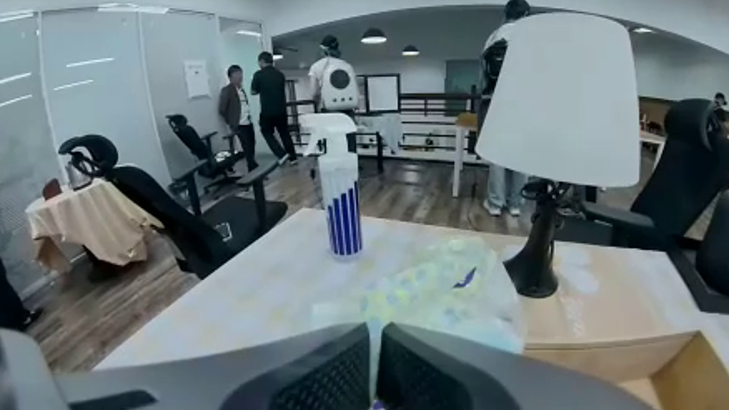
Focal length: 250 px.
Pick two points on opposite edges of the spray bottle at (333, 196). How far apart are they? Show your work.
Actual span ≈ 23.0 cm
Edges: (326, 114), (339, 257)
Apparent span = sqrt((339 - 326)^2 + (257 - 114)^2) = 144 px
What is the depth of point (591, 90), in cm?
20.0
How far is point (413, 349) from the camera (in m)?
0.08
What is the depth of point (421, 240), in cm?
47.9
